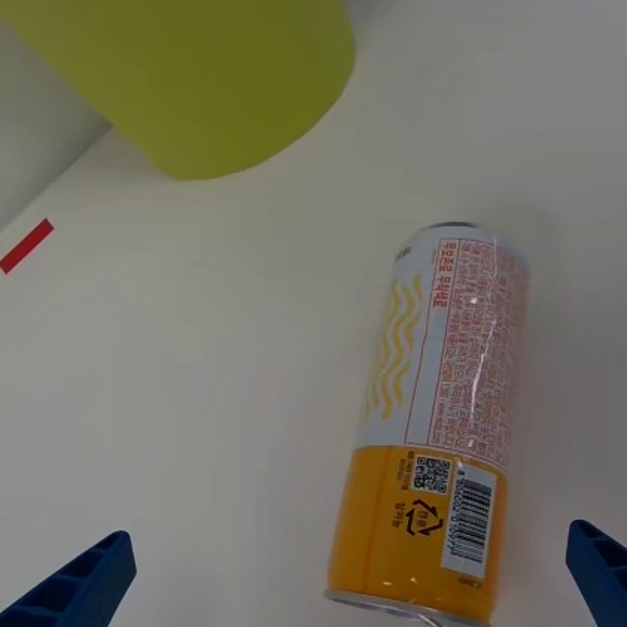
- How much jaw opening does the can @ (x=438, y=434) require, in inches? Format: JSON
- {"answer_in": 1.9}
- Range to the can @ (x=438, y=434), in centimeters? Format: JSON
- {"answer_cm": 17.9}
